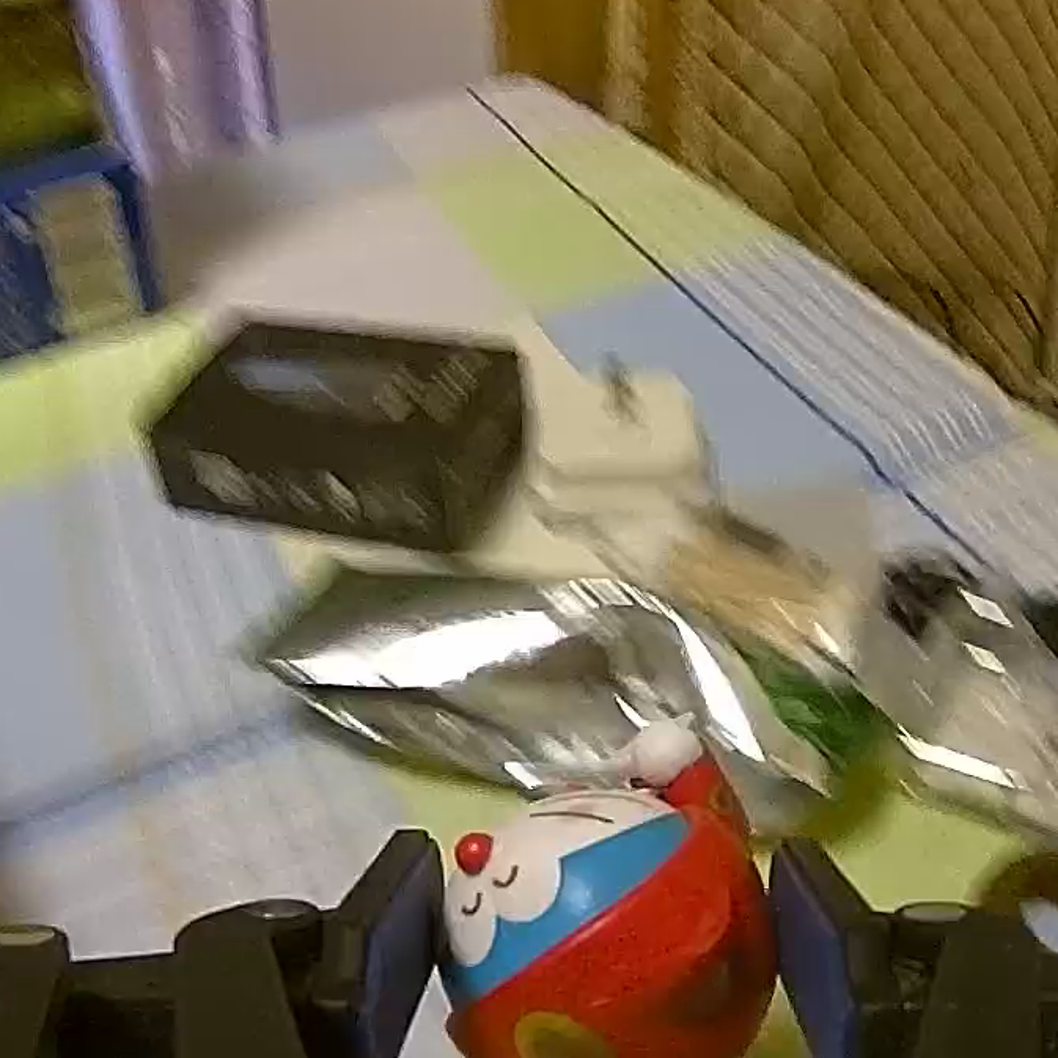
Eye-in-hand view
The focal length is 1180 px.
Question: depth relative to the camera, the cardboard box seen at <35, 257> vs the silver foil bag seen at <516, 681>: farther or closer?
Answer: farther

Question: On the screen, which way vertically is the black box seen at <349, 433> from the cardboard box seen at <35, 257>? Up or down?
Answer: down

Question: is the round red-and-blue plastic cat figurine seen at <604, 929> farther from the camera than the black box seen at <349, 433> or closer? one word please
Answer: closer

